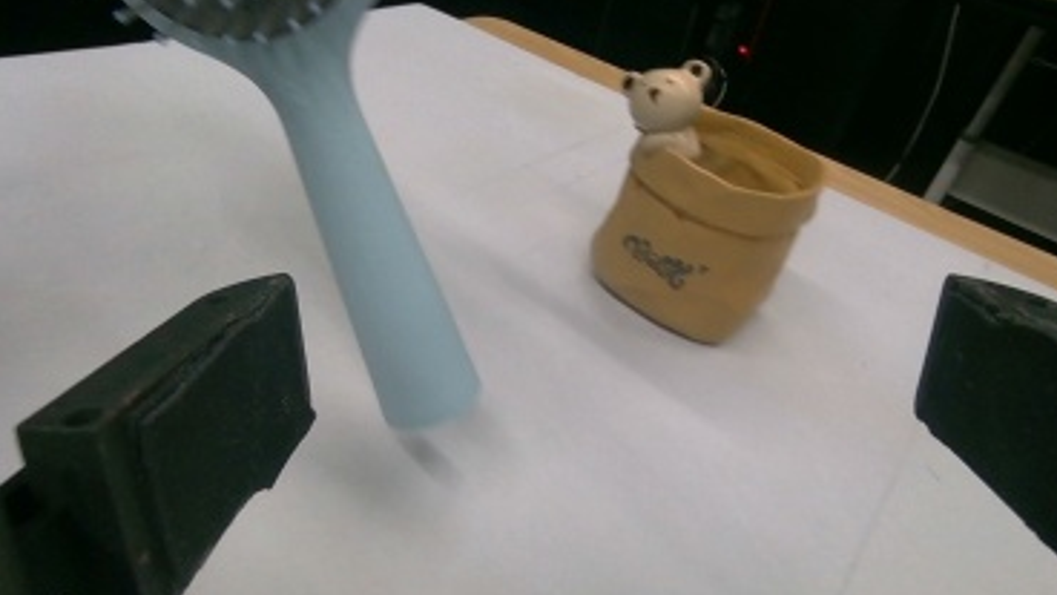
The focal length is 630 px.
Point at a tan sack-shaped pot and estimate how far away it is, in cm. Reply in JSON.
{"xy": [710, 214], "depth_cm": 23.5}
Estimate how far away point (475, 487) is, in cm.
20.0
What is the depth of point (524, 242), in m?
0.312
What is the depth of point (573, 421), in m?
0.227
